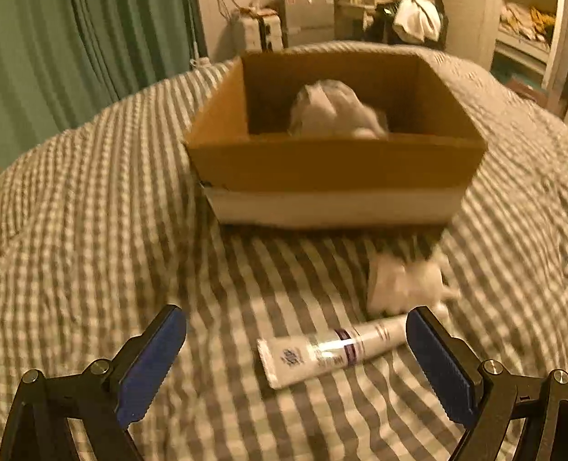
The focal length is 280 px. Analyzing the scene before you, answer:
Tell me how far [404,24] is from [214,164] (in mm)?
1501

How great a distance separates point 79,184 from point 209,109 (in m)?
0.253

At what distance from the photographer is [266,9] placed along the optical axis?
5.082ft

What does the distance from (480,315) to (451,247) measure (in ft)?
0.236

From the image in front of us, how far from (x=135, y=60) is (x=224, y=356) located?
7.745 feet

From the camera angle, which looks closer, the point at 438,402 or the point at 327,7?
the point at 438,402

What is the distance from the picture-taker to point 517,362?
156 mm

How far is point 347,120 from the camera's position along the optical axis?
27.9 cm

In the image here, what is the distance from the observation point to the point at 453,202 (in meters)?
0.202

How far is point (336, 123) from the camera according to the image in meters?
0.279

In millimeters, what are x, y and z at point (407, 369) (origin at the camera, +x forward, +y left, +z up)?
(171, -88, -101)

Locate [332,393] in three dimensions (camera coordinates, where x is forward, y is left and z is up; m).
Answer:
(0.155, -0.030, -0.104)

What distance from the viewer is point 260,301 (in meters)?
0.205

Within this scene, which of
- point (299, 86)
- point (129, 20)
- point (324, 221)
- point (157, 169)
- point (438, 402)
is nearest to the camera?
point (438, 402)

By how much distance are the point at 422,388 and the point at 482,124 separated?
44.0 cm

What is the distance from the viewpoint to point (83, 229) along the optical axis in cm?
27.5

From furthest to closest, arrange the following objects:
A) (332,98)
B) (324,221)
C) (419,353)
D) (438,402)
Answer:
(332,98)
(324,221)
(438,402)
(419,353)

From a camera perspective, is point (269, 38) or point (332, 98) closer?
point (332, 98)

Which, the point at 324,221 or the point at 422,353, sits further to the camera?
the point at 324,221

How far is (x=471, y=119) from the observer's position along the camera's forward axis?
0.172 m

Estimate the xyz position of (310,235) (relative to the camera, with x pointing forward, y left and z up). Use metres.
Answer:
(0.244, -0.023, -0.005)

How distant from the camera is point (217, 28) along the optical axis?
5.755 ft

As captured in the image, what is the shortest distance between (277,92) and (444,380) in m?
0.332
